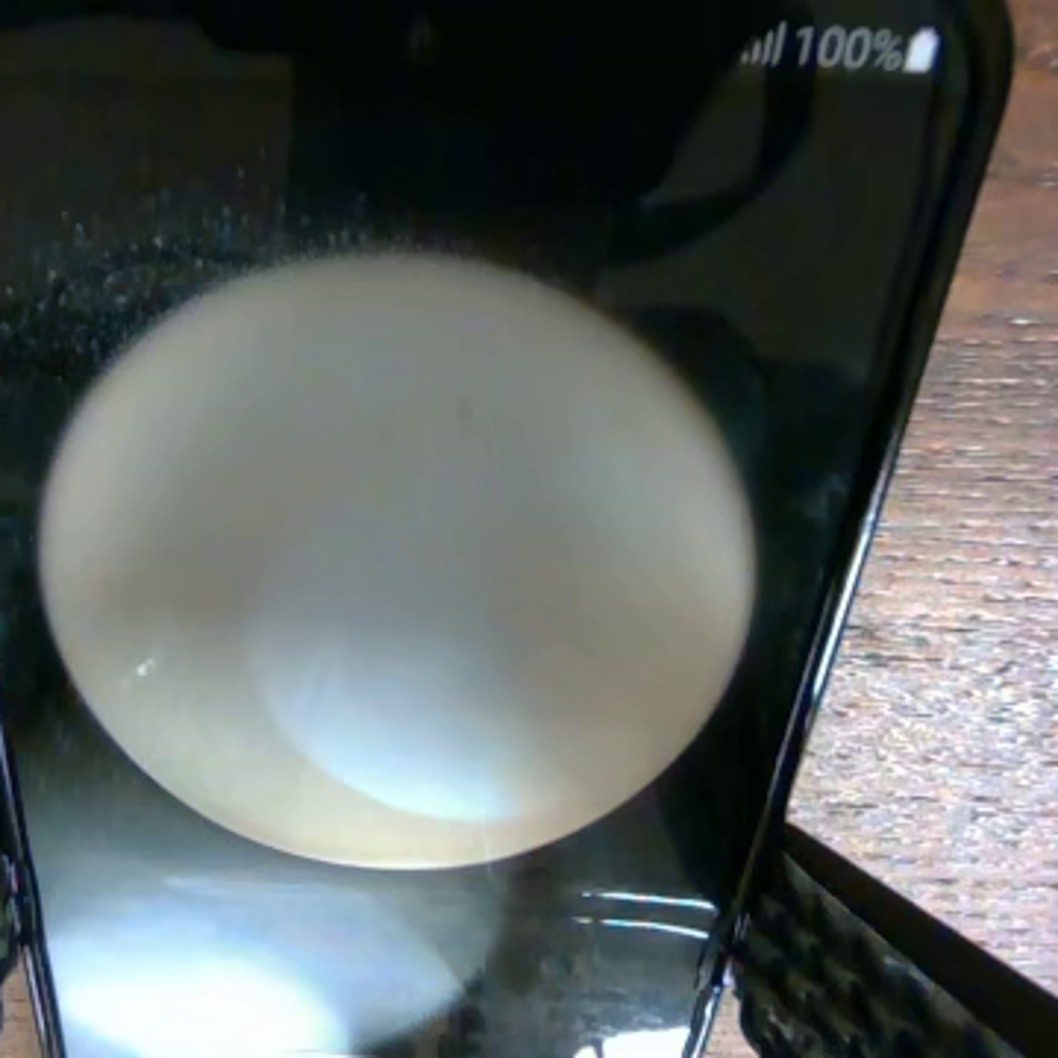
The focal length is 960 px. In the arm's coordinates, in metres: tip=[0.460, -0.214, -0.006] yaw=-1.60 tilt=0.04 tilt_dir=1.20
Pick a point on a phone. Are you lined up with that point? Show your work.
Phone: pixel (700, 163)
Where the gripper would land: (382, 868)
Gap right in the image ~ 0.020 m
Gap up in the image ~ 0.067 m
Image right, in the arm's axes = (cos(yaw), sin(yaw)) = (cos(-1.60), sin(-1.60)) = (-0.029, -1.000)
Image up, in the arm's axes = (-sin(yaw), cos(yaw)) = (1.000, -0.029)
Move = gap right * image right + gap up * image up = 0.020 * (-0.029, -1.000) + 0.067 * (1.000, -0.029) = (0.066, -0.022) m
Goal = tip + move = (0.460, -0.214) + (0.066, -0.022) = (0.526, -0.236) m
Length of the move = sqrt(0.066**2 + (-0.022)**2) = 0.070 m
Lined up (within 0.02 m)? 0.070 >= 0.02, so no
